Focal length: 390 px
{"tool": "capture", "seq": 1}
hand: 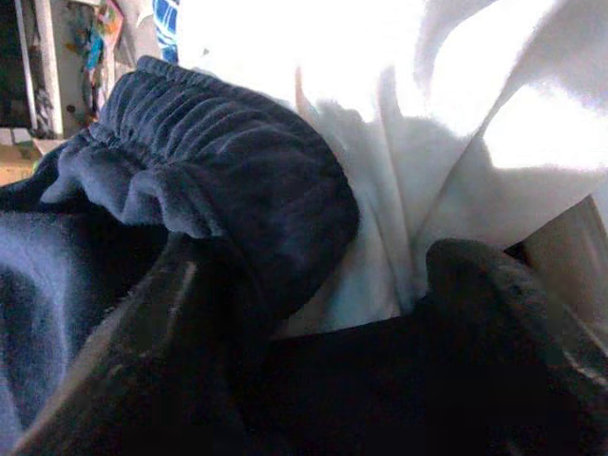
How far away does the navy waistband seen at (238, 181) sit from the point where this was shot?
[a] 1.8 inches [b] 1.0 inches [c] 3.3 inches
[c]
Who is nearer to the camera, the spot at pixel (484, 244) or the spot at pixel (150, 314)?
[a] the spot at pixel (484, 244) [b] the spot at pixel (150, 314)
[b]
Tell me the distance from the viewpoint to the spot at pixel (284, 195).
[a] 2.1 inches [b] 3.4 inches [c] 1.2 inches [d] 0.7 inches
[b]
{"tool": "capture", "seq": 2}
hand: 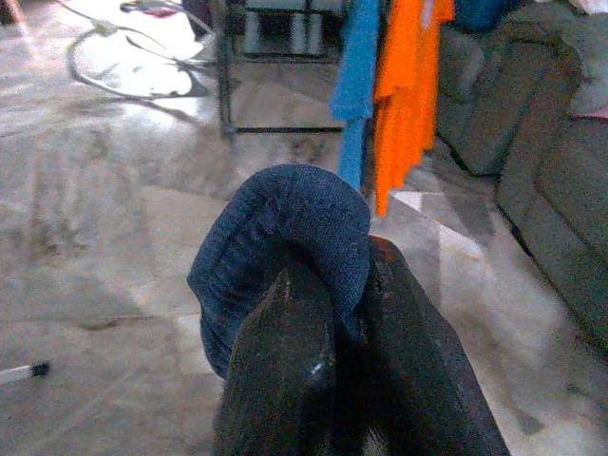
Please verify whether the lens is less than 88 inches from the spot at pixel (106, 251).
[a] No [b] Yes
[b]
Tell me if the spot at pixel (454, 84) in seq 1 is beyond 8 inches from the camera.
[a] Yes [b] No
[b]
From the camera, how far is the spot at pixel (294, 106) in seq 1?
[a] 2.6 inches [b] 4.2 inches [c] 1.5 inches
[b]
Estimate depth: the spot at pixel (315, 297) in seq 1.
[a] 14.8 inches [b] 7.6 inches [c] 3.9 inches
[c]
